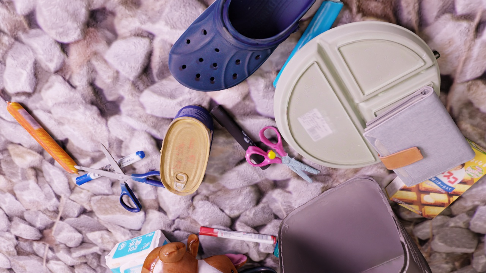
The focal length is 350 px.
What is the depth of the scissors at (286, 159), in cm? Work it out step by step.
Edge pixels: (261, 129), (317, 174)
Real size across the line of sight ≈ 11.5 cm
Apparent size = sqrt((317 - 261)^2 + (174 - 129)^2) = 72 px
Distance from the camera = focal length * real size / apparent size = 350 * 11.5 / 72 = 55.9 cm
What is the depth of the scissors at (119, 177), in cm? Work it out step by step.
Edge pixels: (76, 165), (133, 212)
Real size across the line of sight ≈ 12.9 cm
Apparent size = sqrt((133 - 76)^2 + (212 - 165)^2) = 74 px
Distance from the camera = focal length * real size / apparent size = 350 * 12.9 / 74 = 61.0 cm
